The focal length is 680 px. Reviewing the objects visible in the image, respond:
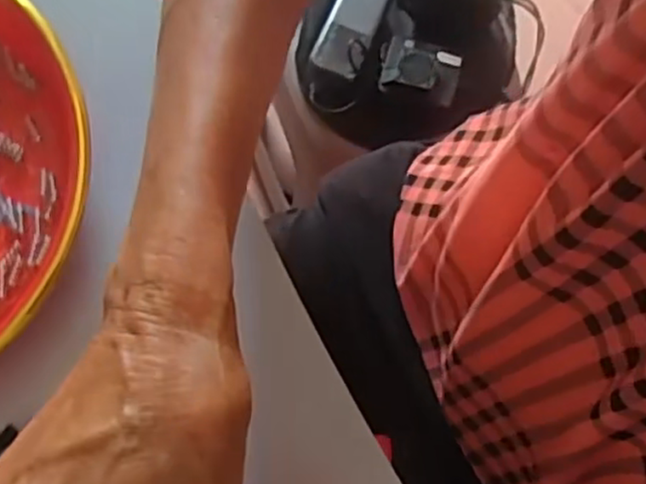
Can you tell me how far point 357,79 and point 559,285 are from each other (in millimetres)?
496

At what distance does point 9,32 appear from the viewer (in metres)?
0.308

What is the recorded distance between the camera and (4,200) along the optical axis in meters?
0.291

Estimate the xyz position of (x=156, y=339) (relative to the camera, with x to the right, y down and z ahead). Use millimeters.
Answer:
(-45, 27, 177)

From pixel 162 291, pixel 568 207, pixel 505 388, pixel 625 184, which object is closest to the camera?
pixel 162 291

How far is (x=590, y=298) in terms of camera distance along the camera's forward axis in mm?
296

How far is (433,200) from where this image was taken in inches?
17.71

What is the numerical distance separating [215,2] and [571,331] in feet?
0.663

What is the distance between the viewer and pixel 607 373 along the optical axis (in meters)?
0.295

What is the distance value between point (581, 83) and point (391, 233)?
204 mm

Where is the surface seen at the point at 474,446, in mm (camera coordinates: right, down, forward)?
(89, 124, 411)

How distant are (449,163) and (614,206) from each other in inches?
8.47

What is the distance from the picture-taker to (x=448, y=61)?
775mm

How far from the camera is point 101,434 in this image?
0.530 feet

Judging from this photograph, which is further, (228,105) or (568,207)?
(568,207)

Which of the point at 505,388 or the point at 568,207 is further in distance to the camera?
the point at 505,388

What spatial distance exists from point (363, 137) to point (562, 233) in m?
0.508

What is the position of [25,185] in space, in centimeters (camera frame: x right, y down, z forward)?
(-13.5, -2.5, 29.7)

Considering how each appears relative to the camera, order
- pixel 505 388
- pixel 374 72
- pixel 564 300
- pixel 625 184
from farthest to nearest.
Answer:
pixel 374 72
pixel 505 388
pixel 564 300
pixel 625 184

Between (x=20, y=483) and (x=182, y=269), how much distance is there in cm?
7.1

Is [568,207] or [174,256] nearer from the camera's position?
[174,256]

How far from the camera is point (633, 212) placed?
0.250 metres

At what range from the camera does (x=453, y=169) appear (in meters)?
0.456
